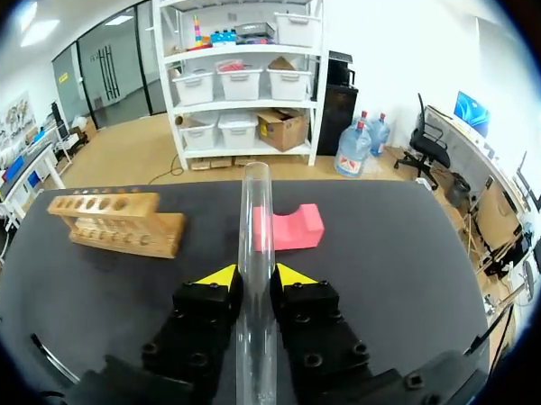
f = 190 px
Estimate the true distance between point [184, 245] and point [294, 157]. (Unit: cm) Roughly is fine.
That's roughly 160cm.
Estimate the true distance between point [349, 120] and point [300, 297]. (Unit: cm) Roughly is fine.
That's roughly 176cm.
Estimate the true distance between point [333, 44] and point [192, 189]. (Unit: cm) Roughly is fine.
That's roughly 183cm.
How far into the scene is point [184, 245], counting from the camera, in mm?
233mm.
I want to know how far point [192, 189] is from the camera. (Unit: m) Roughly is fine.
0.31m from the camera.
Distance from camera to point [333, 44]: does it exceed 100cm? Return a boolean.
true
